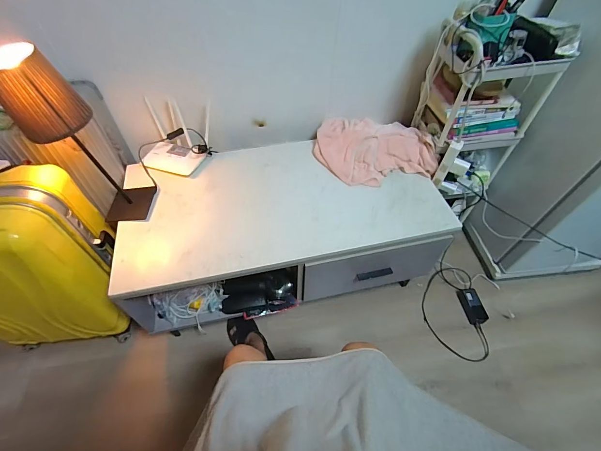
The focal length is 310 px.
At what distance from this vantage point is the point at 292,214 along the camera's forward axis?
3.233 ft

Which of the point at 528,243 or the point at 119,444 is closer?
the point at 119,444

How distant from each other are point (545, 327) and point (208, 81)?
1509mm

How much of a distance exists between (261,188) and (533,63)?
837mm

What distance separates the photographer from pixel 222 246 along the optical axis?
88.5 centimetres

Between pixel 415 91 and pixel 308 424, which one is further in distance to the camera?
pixel 415 91

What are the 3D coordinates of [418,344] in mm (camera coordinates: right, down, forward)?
(475, 479, 1251)

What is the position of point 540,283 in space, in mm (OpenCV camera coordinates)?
(907, 219, 1174)

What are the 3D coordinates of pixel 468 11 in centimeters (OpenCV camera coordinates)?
(44.8, -56.9, 82.7)

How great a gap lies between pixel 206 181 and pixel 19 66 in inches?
20.30

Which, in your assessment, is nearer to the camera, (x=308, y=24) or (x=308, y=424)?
(x=308, y=424)

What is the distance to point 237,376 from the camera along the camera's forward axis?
633 mm

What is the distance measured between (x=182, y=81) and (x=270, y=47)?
0.999 feet

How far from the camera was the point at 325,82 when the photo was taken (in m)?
1.063

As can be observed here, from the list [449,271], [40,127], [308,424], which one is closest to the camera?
[308,424]

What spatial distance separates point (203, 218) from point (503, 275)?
125.0 centimetres

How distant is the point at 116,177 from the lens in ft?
3.357

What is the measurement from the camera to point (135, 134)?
3.560 feet

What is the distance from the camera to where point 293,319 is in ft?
3.915

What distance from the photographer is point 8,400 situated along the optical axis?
1004 mm

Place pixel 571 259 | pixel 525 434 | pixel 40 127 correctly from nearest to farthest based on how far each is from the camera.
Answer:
pixel 40 127 → pixel 571 259 → pixel 525 434

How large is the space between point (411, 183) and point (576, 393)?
95.8 centimetres

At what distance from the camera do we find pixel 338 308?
122.8 cm
